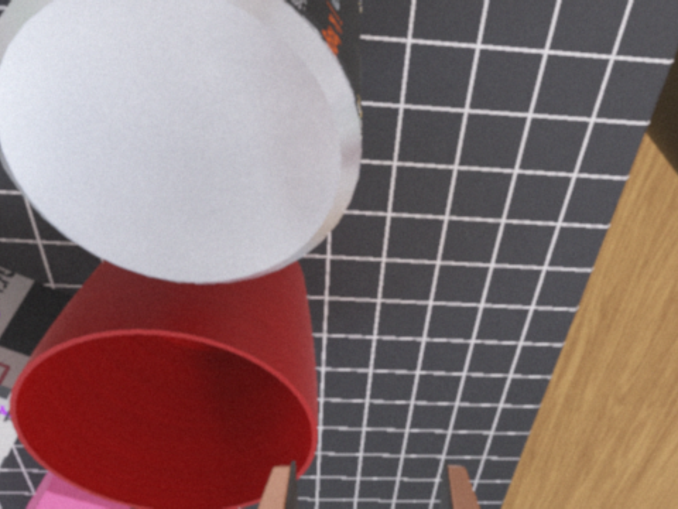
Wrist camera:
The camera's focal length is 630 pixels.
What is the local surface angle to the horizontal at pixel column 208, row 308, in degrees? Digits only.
86

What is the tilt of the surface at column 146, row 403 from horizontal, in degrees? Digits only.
82

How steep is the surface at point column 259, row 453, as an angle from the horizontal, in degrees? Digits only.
85

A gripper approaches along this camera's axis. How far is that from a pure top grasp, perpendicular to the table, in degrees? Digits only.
38

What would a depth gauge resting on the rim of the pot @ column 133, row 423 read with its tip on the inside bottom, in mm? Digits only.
79

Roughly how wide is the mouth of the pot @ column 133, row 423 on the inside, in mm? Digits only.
103

